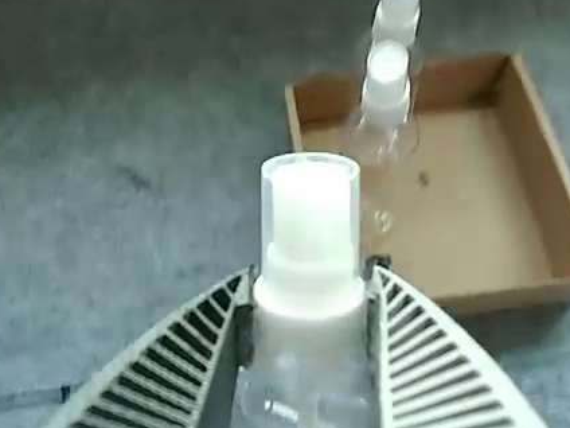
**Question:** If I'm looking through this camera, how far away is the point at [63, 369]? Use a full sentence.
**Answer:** Looking through the camera, the point at [63, 369] is about 35.1 centimetres away.

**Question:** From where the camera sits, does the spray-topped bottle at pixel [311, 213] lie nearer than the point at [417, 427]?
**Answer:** Nope

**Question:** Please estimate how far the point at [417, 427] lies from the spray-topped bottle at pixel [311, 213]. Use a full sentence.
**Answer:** Taking depth into account, the point at [417, 427] and the spray-topped bottle at pixel [311, 213] are 4.2 centimetres apart.

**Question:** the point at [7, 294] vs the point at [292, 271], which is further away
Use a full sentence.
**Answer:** Checking the point at [7, 294] against the point at [292, 271], the farther from the camera turns out to be the point at [7, 294].

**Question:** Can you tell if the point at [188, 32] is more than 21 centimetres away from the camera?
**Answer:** Yep

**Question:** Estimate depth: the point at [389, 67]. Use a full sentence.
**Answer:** The point at [389, 67] appears at a camera distance of 25.8 centimetres.

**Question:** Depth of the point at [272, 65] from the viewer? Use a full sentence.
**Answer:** The point at [272, 65] lies at roughly 45.0 centimetres from the camera.

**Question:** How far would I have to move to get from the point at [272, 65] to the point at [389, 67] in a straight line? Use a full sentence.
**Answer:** Measured in 3D, the distance from the point at [272, 65] to the point at [389, 67] is 20.5 centimetres.

